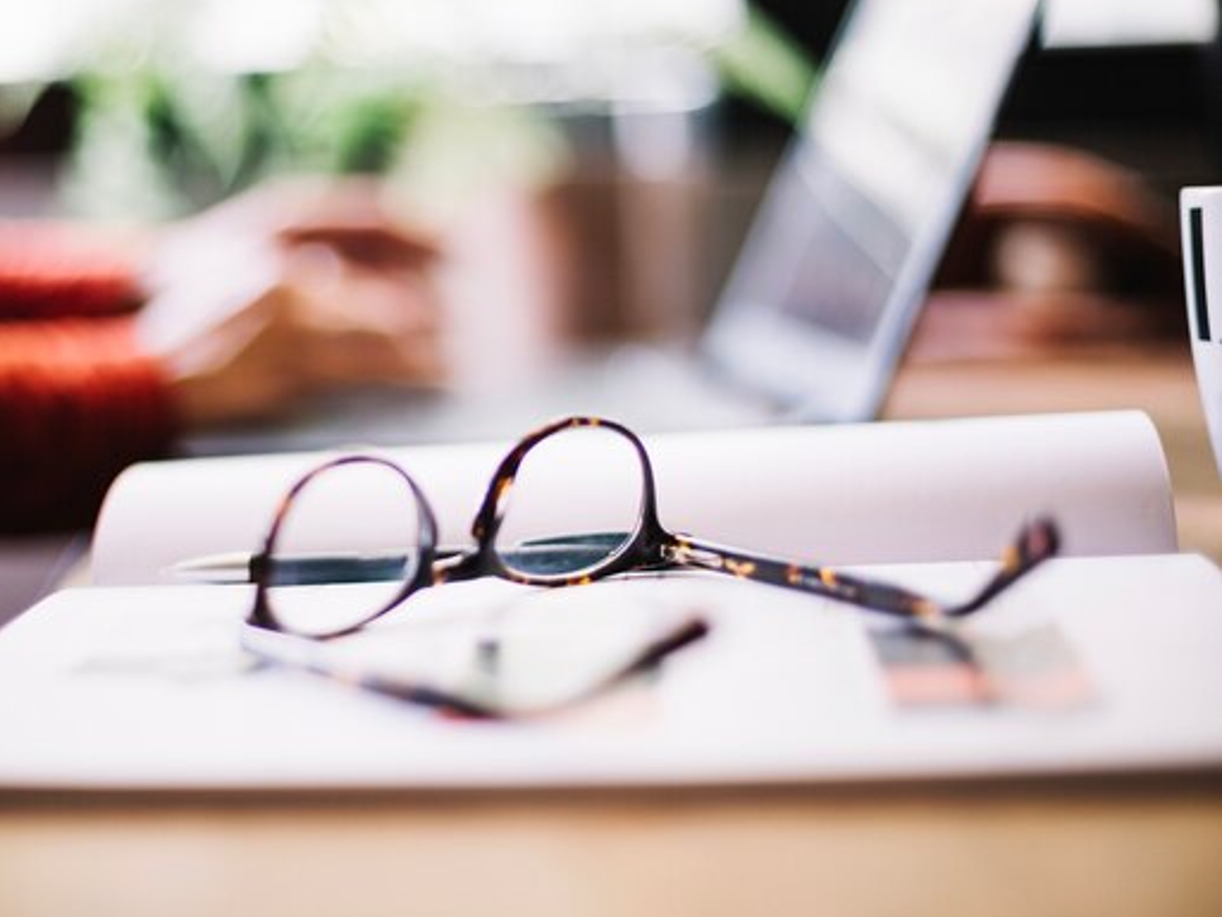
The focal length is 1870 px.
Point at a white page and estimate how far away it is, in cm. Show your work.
Pixel: (721, 488)
Edge pixels: (101, 517), (1161, 478)
Size in pixels = √((1161 - 101)² + (517 - 478)²) = 1061 px
Physical size ≈ 28.0 cm
Depth = focal length × physical size / size in pixels = 1870 × 28.0 / 1061 = 49.3 cm
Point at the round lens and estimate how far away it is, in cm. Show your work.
Pixel: (342, 548)
Edge pixels: (289, 631), (395, 469)
Size in pixels = √((395 - 289)² + (631 - 469)²) = 194 px
Physical size ≈ 5.1 cm
Depth = focal length × physical size / size in pixels = 1870 × 5.1 / 194 = 49.2 cm
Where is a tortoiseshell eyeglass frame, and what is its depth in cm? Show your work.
Pixel: (619, 552)
Edge pixels: (268, 531), (1034, 567)
Size in pixels = √((1034 - 268)² + (567 - 531)²) = 767 px
Physical size ≈ 18.9 cm
Depth = focal length × physical size / size in pixels = 1870 × 18.9 / 767 = 46.1 cm
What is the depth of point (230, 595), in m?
0.487
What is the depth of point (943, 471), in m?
0.495
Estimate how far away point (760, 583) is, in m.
0.458
